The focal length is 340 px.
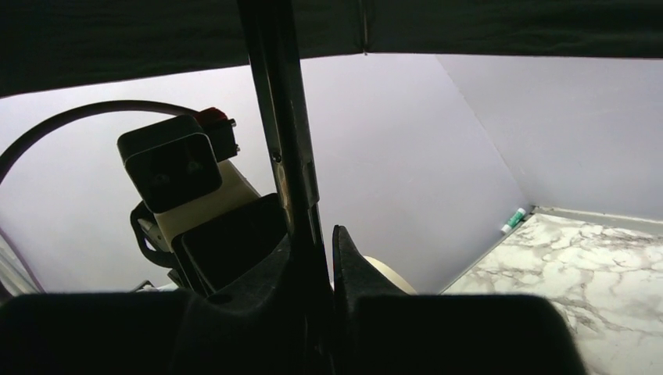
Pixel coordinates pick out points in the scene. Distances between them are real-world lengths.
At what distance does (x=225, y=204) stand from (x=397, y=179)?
692 mm

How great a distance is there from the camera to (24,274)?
25.40 inches

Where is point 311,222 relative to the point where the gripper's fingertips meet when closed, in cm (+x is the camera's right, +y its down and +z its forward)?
(-0.1, -1.0, -5.3)

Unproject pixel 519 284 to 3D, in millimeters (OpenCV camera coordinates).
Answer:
(380, 194, 688)

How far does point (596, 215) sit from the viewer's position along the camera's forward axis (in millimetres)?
721

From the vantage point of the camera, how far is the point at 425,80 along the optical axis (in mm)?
843

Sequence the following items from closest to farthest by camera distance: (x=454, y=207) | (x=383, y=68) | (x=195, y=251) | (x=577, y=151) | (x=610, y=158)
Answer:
1. (x=195, y=251)
2. (x=610, y=158)
3. (x=577, y=151)
4. (x=383, y=68)
5. (x=454, y=207)

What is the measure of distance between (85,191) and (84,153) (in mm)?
77

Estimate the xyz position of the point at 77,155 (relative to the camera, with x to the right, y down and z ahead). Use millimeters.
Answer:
(-515, -70, 673)

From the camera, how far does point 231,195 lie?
19.4 centimetres

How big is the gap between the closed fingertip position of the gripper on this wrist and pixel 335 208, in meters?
0.671

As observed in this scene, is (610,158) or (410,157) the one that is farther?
(410,157)

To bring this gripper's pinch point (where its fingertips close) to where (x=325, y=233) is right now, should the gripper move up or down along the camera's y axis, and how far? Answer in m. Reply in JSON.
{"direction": "down", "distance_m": 0.086}

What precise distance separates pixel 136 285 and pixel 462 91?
0.887m

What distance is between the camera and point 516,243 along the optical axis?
806 mm

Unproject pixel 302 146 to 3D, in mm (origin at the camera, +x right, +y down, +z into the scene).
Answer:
(-8, -11, 86)

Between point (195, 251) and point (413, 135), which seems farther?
point (413, 135)

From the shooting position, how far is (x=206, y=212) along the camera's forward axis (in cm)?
18.6

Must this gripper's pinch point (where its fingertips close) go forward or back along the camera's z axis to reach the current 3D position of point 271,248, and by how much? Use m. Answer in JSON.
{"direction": "forward", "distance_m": 0.022}

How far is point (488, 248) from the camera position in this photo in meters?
0.902

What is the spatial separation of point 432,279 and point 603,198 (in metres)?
0.415

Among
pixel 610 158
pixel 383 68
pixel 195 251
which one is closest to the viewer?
pixel 195 251

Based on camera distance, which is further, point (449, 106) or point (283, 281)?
point (449, 106)

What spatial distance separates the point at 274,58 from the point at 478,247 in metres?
0.937

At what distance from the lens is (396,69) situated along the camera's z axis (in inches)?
32.57

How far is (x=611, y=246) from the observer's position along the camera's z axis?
0.628 m

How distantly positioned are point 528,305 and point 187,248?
16.1 cm
